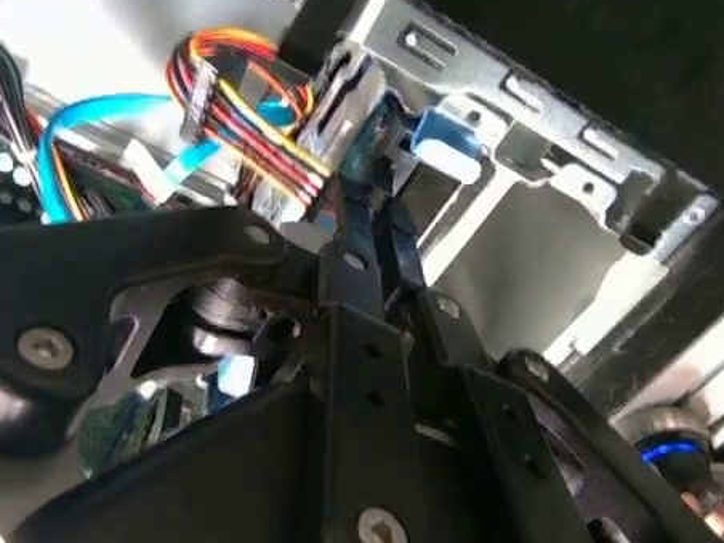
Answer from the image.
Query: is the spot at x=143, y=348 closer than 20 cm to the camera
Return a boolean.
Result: True
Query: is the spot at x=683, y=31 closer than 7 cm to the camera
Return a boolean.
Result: False
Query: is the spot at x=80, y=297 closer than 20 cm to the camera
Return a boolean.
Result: True
